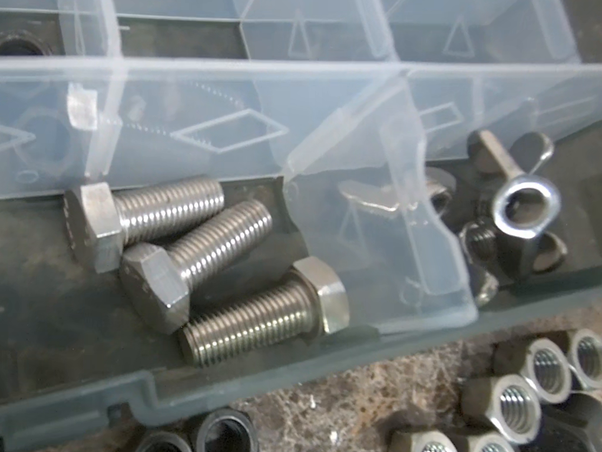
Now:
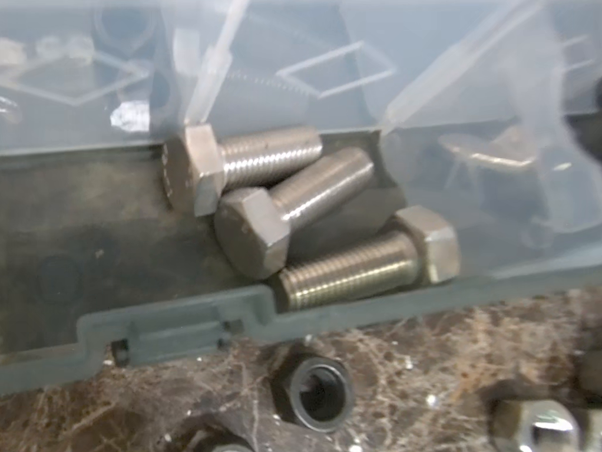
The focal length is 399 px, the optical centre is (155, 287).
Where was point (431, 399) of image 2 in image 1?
[333, 436]
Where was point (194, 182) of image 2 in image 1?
[91, 242]
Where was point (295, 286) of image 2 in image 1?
[198, 341]
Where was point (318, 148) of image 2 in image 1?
[220, 200]
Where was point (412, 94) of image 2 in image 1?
[307, 149]
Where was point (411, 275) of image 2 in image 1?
[308, 324]
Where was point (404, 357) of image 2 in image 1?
[309, 397]
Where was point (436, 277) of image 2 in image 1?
[329, 329]
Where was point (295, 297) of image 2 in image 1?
[198, 351]
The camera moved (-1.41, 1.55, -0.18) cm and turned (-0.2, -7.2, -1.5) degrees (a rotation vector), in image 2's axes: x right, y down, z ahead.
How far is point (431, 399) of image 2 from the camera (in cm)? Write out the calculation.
Same point in image 1: (333, 436)
Lens distortion: small, but non-square pixels can throw off triangulation
Depth by eye ~ 13.5 cm
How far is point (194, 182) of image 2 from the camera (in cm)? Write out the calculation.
Same point in image 1: (91, 242)
Lens distortion: small, but non-square pixels can throw off triangulation
Depth by eye ~ 11.1 cm
